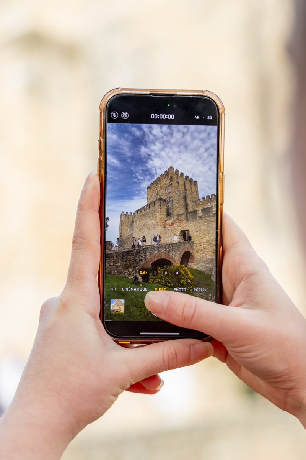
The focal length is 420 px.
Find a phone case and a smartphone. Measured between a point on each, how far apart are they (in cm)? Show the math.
Phone case: pixel (103, 165), depth ≈ 24.6 cm
Smartphone: pixel (158, 206), depth ≈ 24.8 cm
Gap across the image ≈ 4.1 cm
Depth gap = 24.8 - 24.6 = 0.2 cm
Total distance = √(gap across the image² + depth gap²) = √(4.1² + 0.2²) = 4.1 cm
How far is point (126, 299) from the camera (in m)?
0.24
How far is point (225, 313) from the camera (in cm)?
20.6
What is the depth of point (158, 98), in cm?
24.9
